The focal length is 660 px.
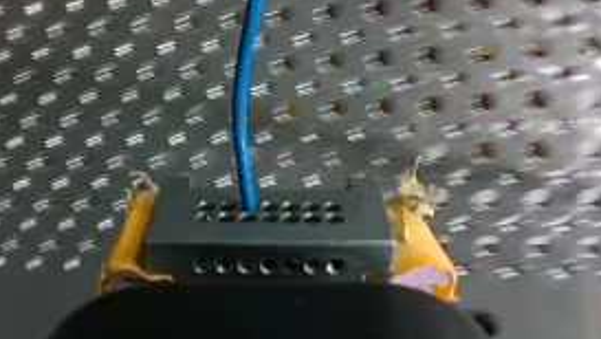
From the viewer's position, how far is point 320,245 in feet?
0.362

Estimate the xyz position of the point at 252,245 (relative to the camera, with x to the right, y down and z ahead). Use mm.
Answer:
(-8, 13, 111)

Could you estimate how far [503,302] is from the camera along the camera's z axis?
28.3cm

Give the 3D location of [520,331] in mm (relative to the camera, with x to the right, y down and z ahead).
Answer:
(93, 68, 284)

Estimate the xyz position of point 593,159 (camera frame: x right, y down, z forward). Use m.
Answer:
(0.115, -0.004, 0.267)

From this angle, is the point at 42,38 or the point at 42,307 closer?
the point at 42,38

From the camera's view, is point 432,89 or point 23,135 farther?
point 23,135

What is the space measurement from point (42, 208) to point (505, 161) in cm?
21.0

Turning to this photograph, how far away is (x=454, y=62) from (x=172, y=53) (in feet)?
0.388

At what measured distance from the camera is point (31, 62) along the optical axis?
29.4 centimetres

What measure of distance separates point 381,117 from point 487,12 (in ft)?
0.188

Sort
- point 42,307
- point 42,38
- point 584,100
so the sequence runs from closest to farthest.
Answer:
point 584,100
point 42,38
point 42,307

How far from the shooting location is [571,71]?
0.262 m

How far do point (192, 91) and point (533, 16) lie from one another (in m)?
0.141

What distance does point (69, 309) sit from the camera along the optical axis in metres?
0.317

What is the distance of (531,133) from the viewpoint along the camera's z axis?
10.57 inches

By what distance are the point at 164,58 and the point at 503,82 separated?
141 millimetres

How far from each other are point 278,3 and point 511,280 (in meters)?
0.151

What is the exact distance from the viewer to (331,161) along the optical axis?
28.4cm

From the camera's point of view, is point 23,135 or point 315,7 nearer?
point 315,7

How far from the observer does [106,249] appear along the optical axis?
307 millimetres

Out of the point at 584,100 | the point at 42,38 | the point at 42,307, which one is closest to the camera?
the point at 584,100

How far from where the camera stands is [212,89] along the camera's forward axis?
0.286m
